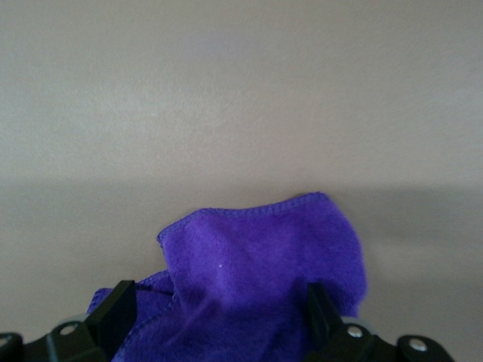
### To grab the fabric located at (265, 260), do I steer left or right? Use a full sentence.
From the hand's current position, the fabric located at (265, 260) is to the right.

### Using the camera on the wrist, should the hand be nudged up or down to point right at the fabric located at (265, 260)? Use a full sentence.
Judging by the wrist camera, the tool tip reaches alignment with the fabric located at (265, 260) by moving up.

